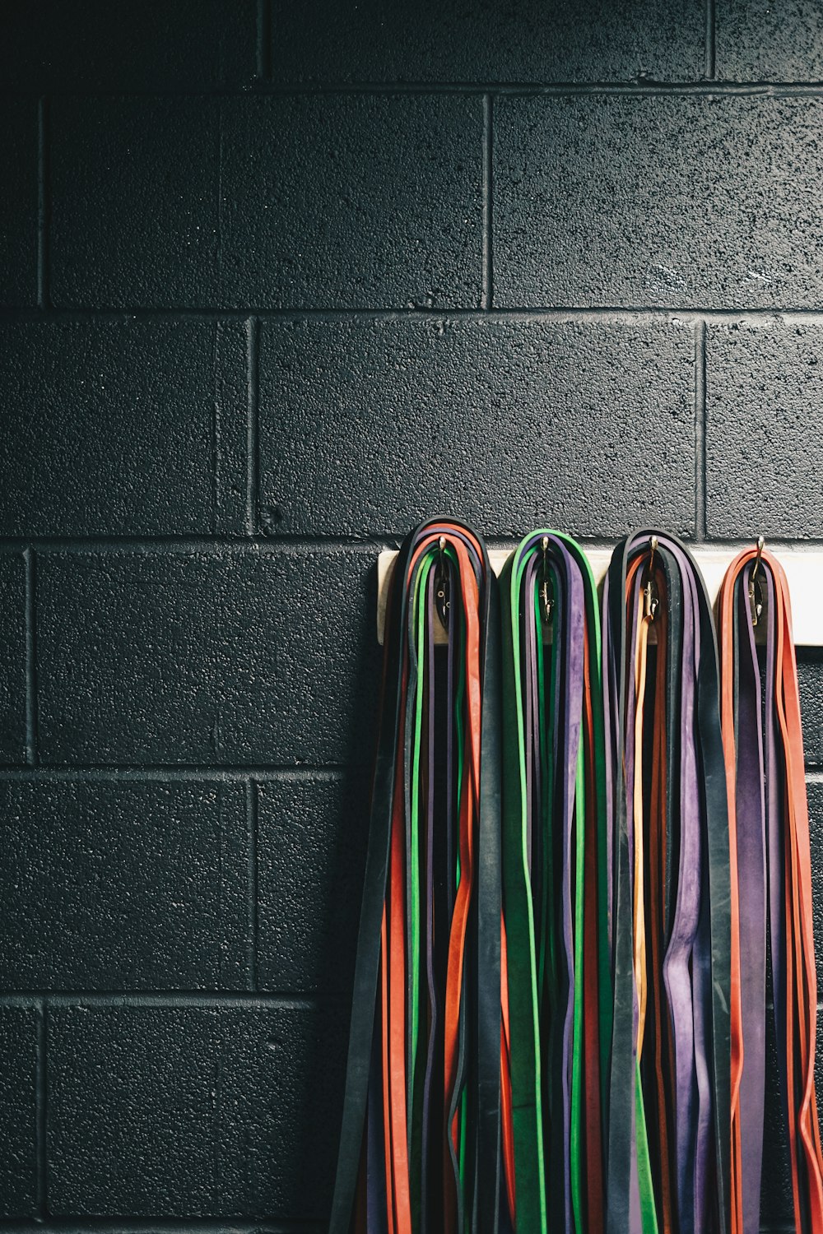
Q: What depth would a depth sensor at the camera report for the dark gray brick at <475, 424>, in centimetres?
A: 95
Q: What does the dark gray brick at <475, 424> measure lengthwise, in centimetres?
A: 39
